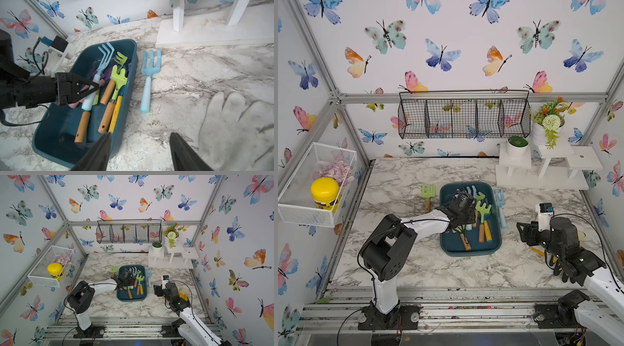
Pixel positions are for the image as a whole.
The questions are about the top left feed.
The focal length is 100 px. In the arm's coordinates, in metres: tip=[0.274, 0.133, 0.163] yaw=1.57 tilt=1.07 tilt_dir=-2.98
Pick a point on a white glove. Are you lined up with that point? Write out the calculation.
White glove: at (237, 125)
Going straight down, the gripper lands at: (157, 147)
Offset right in the image: about 0.165 m
Offset up in the image: about 0.033 m
Image right, in the arm's axes = (cos(yaw), sin(yaw)) = (cos(1.57), sin(1.57)) = (0.001, 1.000)
Image up, in the arm's axes = (-sin(yaw), cos(yaw)) = (-1.000, 0.001)
Move = offset right * image right + offset up * image up = 0.165 * (0.001, 1.000) + 0.033 * (-1.000, 0.001) = (-0.033, 0.165) m
New position = tip + move = (0.274, 0.133) + (-0.033, 0.165) = (0.241, 0.298) m
Length of the move = sqrt((-0.033)^2 + 0.165^2) = 0.168 m
Lined up (within 0.02 m)? 0.168 >= 0.02, so no
